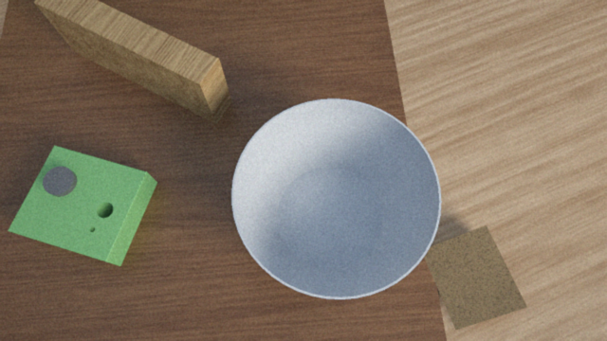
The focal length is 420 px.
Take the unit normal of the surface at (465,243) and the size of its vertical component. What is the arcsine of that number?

65°

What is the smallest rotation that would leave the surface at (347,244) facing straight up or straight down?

0°

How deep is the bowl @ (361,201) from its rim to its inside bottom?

3 inches

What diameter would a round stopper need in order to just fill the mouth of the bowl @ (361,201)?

6 inches

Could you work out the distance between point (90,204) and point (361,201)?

9 inches

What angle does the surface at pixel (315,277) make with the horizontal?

62°

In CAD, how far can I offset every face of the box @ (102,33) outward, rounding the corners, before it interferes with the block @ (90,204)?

3 inches

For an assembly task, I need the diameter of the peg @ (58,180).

1 inch

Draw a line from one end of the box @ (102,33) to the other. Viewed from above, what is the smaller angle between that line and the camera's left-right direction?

29°

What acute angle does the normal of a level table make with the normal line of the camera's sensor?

20°

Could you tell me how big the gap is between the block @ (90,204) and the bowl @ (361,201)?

4 inches

